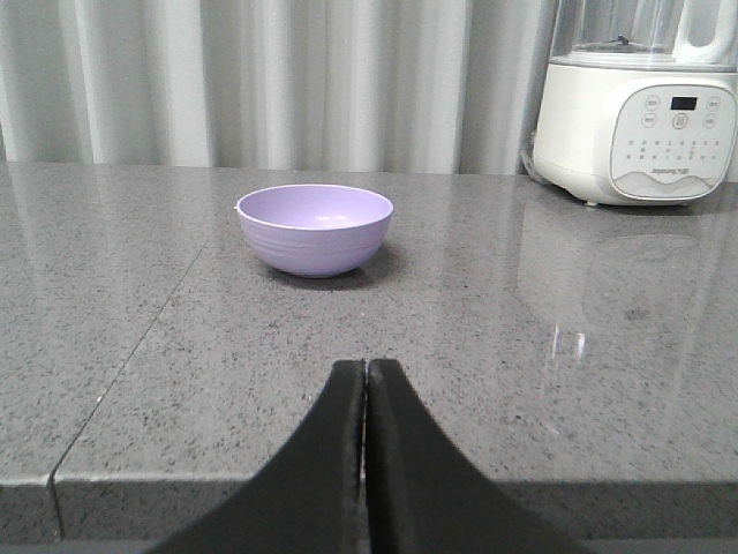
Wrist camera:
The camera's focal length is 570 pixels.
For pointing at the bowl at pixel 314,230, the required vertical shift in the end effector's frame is down.
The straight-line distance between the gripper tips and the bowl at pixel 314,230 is 317 mm.
